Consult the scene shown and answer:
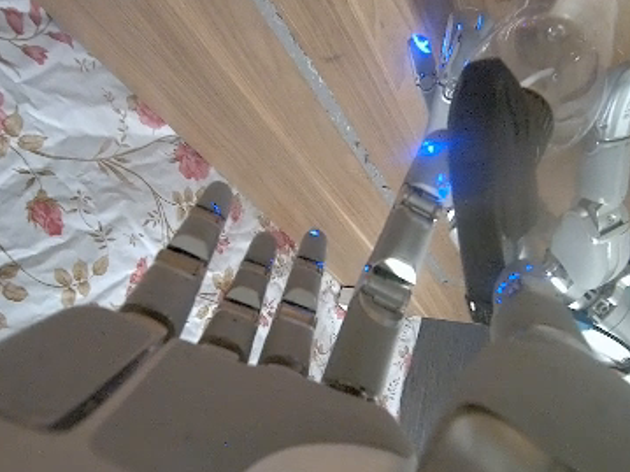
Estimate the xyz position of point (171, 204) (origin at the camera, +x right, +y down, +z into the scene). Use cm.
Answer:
(-20.4, -3.9, 56.5)

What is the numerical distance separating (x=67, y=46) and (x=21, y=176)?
0.150m

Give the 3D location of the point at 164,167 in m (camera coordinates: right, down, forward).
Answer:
(-0.213, -0.087, 0.568)

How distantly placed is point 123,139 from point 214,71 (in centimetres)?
16.6

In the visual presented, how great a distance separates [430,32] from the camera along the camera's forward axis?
337 millimetres

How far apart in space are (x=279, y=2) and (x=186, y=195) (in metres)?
0.309

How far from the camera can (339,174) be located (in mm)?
546

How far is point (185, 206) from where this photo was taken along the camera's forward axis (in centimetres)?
58.4

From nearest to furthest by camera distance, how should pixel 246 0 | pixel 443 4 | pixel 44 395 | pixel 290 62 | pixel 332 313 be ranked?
pixel 44 395, pixel 443 4, pixel 246 0, pixel 290 62, pixel 332 313

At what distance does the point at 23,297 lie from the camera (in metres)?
0.422

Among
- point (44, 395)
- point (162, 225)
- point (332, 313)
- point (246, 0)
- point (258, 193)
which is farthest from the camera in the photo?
point (332, 313)

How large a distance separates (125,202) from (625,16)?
525 millimetres

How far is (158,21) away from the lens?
42.2 cm

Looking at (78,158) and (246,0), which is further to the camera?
(78,158)

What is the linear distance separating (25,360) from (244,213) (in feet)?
2.057

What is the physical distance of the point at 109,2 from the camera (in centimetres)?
42.0

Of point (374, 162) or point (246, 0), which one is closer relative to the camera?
point (246, 0)

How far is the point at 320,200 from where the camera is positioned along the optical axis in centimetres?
61.9

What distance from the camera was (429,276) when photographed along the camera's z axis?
2.401 feet

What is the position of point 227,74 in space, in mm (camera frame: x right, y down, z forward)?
(-97, -163, 454)

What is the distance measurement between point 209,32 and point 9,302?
332 millimetres

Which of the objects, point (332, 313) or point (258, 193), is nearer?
point (258, 193)

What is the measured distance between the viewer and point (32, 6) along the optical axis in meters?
0.452
